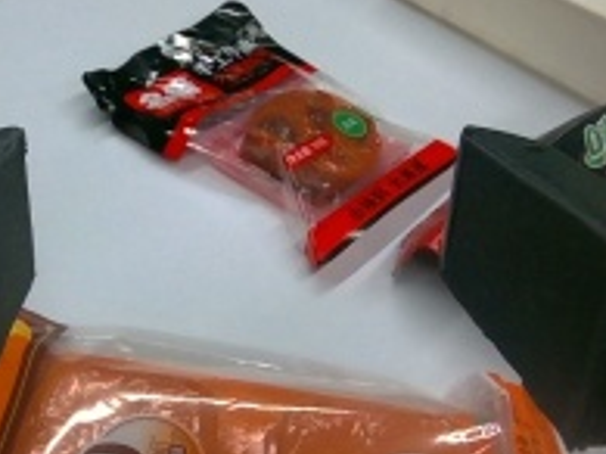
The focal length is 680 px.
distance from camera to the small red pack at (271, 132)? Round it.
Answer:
approx. 30cm
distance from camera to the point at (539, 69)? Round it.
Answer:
approx. 40cm
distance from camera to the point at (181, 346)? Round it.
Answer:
approx. 24cm
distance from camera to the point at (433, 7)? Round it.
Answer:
approx. 43cm
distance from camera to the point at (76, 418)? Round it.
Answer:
approx. 20cm
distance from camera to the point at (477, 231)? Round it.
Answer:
approx. 10cm
